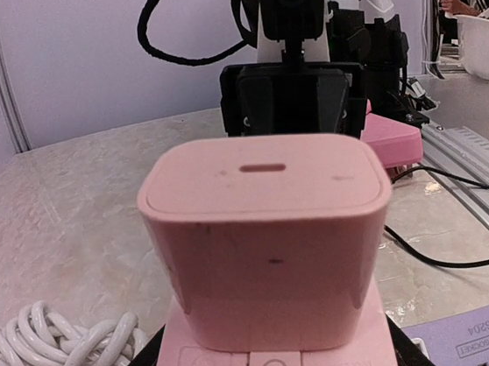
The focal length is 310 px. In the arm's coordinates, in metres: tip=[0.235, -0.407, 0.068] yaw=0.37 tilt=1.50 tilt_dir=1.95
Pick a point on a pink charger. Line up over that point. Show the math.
Pink charger: pixel (265, 225)
Spot straight below the gripper: (275, 331)
Offset right in the picture: about 0.005 m (as if seen from straight overhead; perspective puts the point's pixel left of the landing spot)
Offset up in the picture: about -0.020 m (as if seen from straight overhead; perspective puts the point's pixel above the landing spot)
Picture right, in the arm's axes = (cos(yaw), sin(yaw)) = (cos(0.37), sin(0.37)) = (0.932, 0.362)
Picture up, in the arm's axes = (-sin(yaw), cos(yaw)) = (-0.362, 0.932)
Move = offset right * picture right + offset up * picture up = 0.005 * (0.932, 0.362) + (-0.020) * (-0.362, 0.932) = (0.012, -0.017) m
New position = tip + move = (0.235, -0.407) + (0.012, -0.017) = (0.247, -0.424) m
Length of the move = sqrt(0.012^2 + (-0.017)^2) = 0.021 m
Lined up already (within 0.02 m)? 0.021 >= 0.02, so no
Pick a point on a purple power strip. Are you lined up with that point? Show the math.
Purple power strip: pixel (487, 346)
Spot straight below the gripper: (275, 331)
Offset right in the picture: about 0.094 m
Offset up in the picture: about -0.006 m
Picture right, in the arm's axes = (cos(yaw), sin(yaw)) = (cos(0.37), sin(0.37)) = (0.932, 0.362)
Picture up, in the arm's axes = (-sin(yaw), cos(yaw)) = (-0.362, 0.932)
Move = offset right * picture right + offset up * picture up = 0.094 * (0.932, 0.362) + (-0.006) * (-0.362, 0.932) = (0.090, 0.028) m
New position = tip + move = (0.235, -0.407) + (0.090, 0.028) = (0.325, -0.379) m
Length of the move = sqrt(0.090^2 + 0.028^2) = 0.094 m
Lined up (within 0.02 m)? 0.094 >= 0.02, so no
